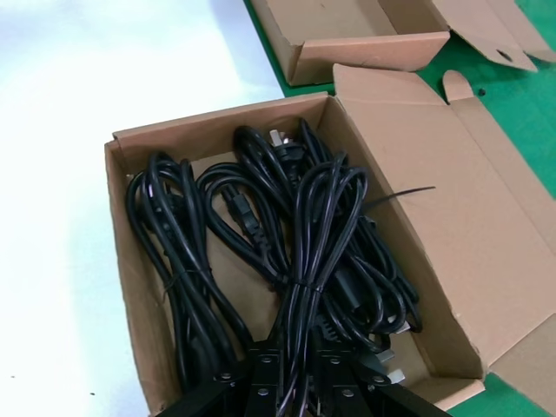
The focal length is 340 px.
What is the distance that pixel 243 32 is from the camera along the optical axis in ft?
1.256

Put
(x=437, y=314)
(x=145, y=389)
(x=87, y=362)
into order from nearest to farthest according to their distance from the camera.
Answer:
1. (x=145, y=389)
2. (x=87, y=362)
3. (x=437, y=314)

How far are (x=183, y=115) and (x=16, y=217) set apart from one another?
0.162 metres

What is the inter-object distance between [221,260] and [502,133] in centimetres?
34.8

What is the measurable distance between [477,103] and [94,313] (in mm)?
448

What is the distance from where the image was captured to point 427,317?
0.863 ft

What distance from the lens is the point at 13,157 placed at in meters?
0.282

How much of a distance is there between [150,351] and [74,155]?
0.188 m

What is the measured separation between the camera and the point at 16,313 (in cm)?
23.7

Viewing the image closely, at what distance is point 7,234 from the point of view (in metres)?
0.257

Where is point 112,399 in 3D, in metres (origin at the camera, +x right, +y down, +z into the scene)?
(-0.113, 0.127, 0.227)

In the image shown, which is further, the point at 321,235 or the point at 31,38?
the point at 31,38

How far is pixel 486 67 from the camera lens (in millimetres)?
431

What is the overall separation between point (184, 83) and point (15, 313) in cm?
24.3

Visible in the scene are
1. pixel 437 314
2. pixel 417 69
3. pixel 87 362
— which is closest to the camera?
pixel 87 362

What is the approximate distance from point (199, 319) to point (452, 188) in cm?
24.6

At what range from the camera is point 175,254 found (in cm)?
23.1

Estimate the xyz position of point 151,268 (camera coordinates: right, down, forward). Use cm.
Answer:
(-9.5, 4.3, 25.1)

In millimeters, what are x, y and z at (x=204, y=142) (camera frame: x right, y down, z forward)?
(-62, -57, 281)

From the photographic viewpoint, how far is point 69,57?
0.331 m

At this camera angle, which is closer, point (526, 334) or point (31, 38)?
point (526, 334)

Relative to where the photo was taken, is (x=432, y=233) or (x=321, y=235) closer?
(x=321, y=235)

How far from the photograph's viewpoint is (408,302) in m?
0.256
